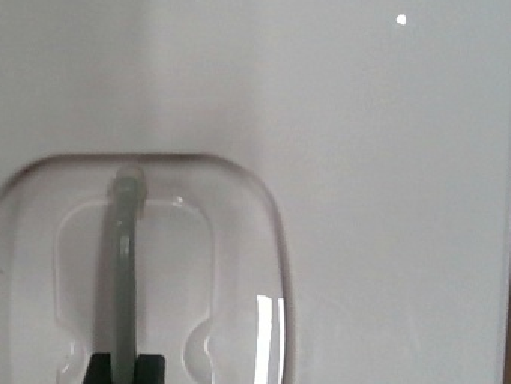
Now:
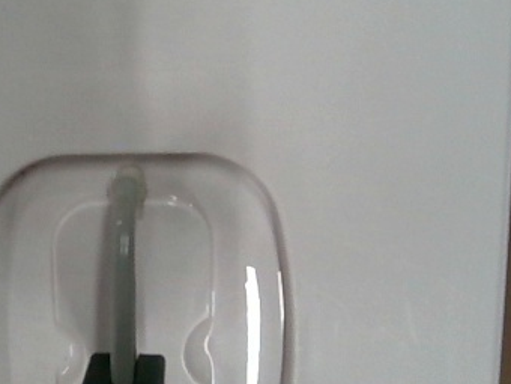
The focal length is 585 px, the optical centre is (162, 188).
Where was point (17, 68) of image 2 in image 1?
[23, 69]
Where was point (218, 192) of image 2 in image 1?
[218, 192]
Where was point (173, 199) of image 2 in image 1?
[174, 199]
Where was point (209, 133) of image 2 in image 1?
[210, 134]
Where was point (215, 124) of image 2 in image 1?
[216, 125]
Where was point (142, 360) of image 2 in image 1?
on the gripper
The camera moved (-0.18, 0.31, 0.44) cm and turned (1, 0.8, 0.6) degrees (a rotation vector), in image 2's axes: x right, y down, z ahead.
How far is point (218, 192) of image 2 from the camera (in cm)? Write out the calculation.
Match in image 1: (218, 192)
Lens distortion: small
Without the rotation = (218, 192) rotated by (-1, -0.8, -0.6) degrees = (210, 202)
Shift in y = 202 − 192 = 10 px
Pixels from centre = 202 − 188 = 14 px
Depth = (focal length × move down − pixels from centre × move ahead) / shift = (585 × 0.31 − 14 × 0.44) / 10 = (181.35 − 6.16) / 10 = 175.19 / 10 = 17.5 cm
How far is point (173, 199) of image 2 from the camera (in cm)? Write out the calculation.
Match in image 1: (174, 199)
Lens distortion: small
Without the rotation = (174, 199) rotated by (-1, -0.8, -0.6) degrees = (166, 209)
Shift in y = 209 − 199 = 10 px
Pixels from centre = 209 − 188 = 21 px
Depth = (focal length × move down − pixels from centre × move ahead) / shift = (585 × 0.31 − 21 × 0.44) / 10 = (181.35 − 9.24) / 10 = 172.11 / 10 = 17.2 cm
